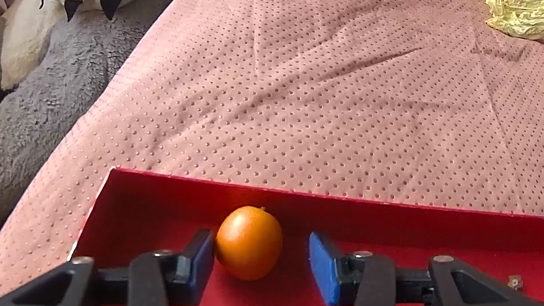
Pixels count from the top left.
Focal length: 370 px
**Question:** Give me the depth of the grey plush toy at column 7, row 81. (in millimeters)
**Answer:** 636

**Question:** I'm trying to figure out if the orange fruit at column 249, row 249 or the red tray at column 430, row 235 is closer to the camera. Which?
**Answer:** orange fruit

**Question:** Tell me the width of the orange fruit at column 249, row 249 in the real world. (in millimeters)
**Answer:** 30

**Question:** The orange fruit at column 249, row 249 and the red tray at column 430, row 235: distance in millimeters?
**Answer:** 96

